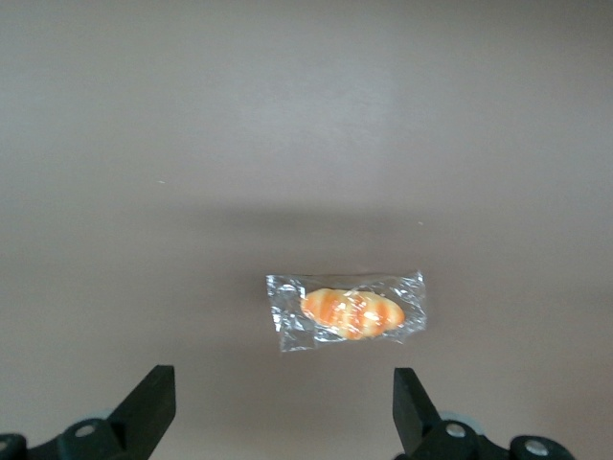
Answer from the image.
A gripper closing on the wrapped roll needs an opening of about 6.3 cm.
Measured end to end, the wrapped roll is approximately 12.9 cm.
